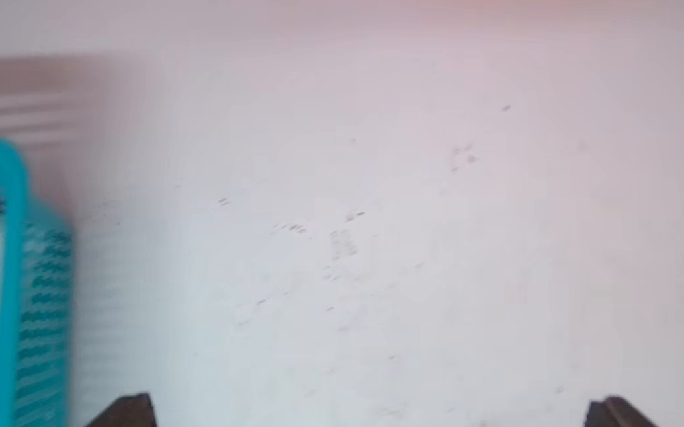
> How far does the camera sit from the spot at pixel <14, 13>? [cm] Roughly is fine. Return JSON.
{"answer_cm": 43}
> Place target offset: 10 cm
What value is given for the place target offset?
The place target offset is 10 cm.
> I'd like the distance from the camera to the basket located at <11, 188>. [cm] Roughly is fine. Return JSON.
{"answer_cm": 30}
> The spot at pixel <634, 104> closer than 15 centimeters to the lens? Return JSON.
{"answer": false}
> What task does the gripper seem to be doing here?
The task isn't clear, as the gripper is just over a mostly bare white surface with nothing held in view.
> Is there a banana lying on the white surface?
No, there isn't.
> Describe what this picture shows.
A scuffed white surface seen from above, with part of a teal slotted plastic container at the left edge and dark tips at the two bottom corners.
